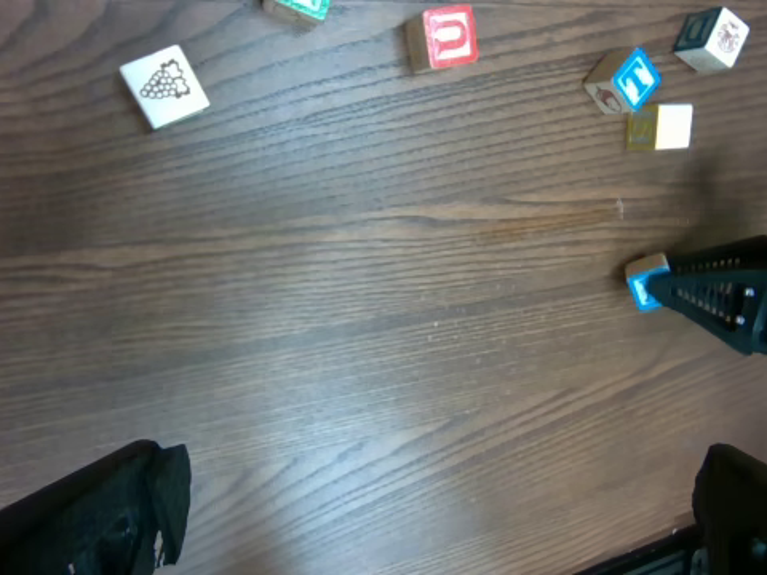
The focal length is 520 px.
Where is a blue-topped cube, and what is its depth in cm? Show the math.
Position in the image: (622, 80)
Edges: (602, 61), (644, 102)
Span in the image = sqrt((644 - 602)^2 + (102 - 61)^2) = 59 px
Real span ≈ 4.0 cm
Depth = focal length * real span / span in the image = 520 * 4.0 / 59 = 35.3 cm
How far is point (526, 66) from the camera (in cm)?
34.3
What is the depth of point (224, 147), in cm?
29.2
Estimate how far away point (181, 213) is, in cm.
29.3
